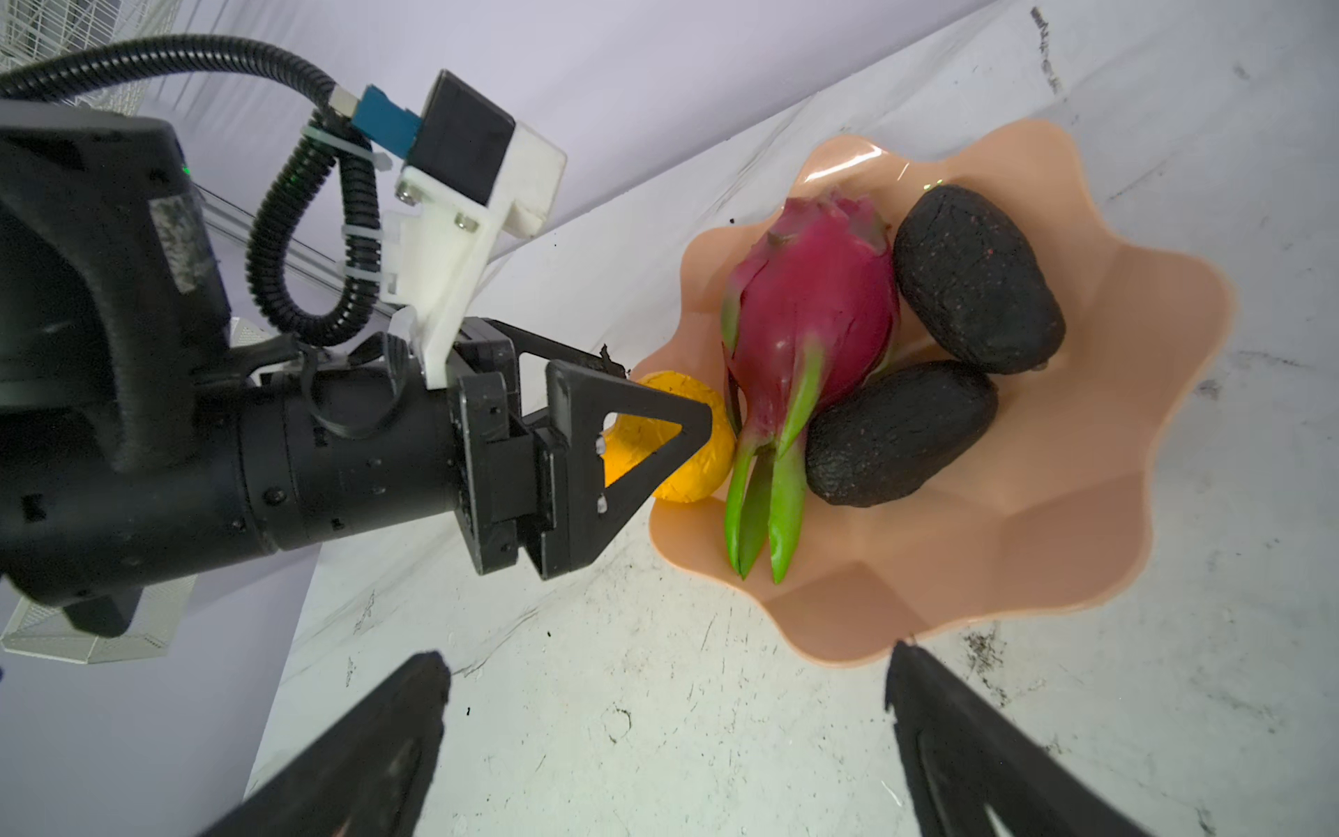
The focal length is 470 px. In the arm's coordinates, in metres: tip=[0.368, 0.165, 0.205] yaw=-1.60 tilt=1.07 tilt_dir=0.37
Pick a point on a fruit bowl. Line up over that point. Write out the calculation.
Fruit bowl: pixel (1025, 530)
Going straight down, the gripper lands at: (842, 678)
Error right in the image ≈ 0.072 m
Error up in the image ≈ 0.049 m
Image right, in the arm's axes = (cos(yaw), sin(yaw)) = (cos(-1.60), sin(-1.60)) = (-0.029, -1.000)
Image up, in the arm's axes = (-sin(yaw), cos(yaw)) = (1.000, -0.029)
Move = error right * image right + error up * image up = 0.072 * (-0.029, -1.000) + 0.049 * (1.000, -0.029) = (0.047, -0.073) m
Target = tip + move = (0.368, 0.165) + (0.047, -0.073) = (0.415, 0.092) m
Length of the move = sqrt(0.047^2 + (-0.073)^2) = 0.087 m
Lined up before moving (within 0.02 m)? 0.087 >= 0.02, so no
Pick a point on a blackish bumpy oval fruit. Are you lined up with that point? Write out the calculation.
Blackish bumpy oval fruit: pixel (973, 289)
Going straight down, the gripper lands at: (842, 678)
Error right in the image ≈ 0.080 m
Error up in the image ≈ 0.139 m
Image right, in the arm's axes = (cos(yaw), sin(yaw)) = (cos(-1.60), sin(-1.60)) = (-0.029, -1.000)
Image up, in the arm's axes = (-sin(yaw), cos(yaw)) = (1.000, -0.029)
Move = error right * image right + error up * image up = 0.080 * (-0.029, -1.000) + 0.139 * (1.000, -0.029) = (0.137, -0.084) m
Target = tip + move = (0.368, 0.165) + (0.137, -0.084) = (0.505, 0.081) m
Length of the move = sqrt(0.137^2 + (-0.084)^2) = 0.161 m
Lined up (within 0.02 m)? 0.161 >= 0.02, so no
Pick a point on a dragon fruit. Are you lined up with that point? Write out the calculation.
Dragon fruit: pixel (811, 294)
Going straight down, the gripper lands at: (842, 678)
Error right in the image ≈ 0.018 m, after correcting for the viewing angle (in raw pixels, the point is left of the landing spot)
Error up in the image ≈ 0.150 m
Image right, in the arm's axes = (cos(yaw), sin(yaw)) = (cos(-1.60), sin(-1.60)) = (-0.029, -1.000)
Image up, in the arm's axes = (-sin(yaw), cos(yaw)) = (1.000, -0.029)
Move = error right * image right + error up * image up = 0.018 * (-0.029, -1.000) + 0.150 * (1.000, -0.029) = (0.149, -0.022) m
Target = tip + move = (0.368, 0.165) + (0.149, -0.022) = (0.517, 0.143) m
Length of the move = sqrt(0.149^2 + (-0.022)^2) = 0.151 m
Lined up (within 0.02 m)? 0.151 >= 0.02, so no
